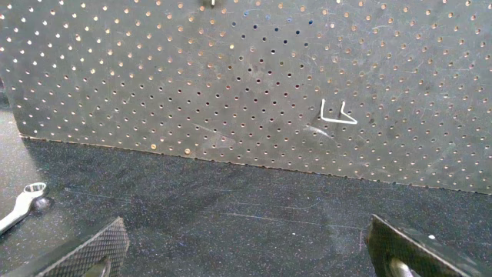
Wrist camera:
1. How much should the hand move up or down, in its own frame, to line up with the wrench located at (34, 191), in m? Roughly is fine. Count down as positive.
0.11
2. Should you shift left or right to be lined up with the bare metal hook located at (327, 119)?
right
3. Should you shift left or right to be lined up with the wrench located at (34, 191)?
left
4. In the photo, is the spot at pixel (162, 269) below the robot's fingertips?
yes
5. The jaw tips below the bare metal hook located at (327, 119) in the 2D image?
yes
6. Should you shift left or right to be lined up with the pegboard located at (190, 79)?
left
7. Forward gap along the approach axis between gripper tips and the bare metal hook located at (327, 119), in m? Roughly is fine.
0.26
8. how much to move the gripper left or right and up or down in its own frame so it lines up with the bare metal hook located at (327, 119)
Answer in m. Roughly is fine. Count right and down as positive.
(0.10, 0.06)
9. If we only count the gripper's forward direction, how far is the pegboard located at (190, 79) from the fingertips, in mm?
261
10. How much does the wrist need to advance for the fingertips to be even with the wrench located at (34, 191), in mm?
148
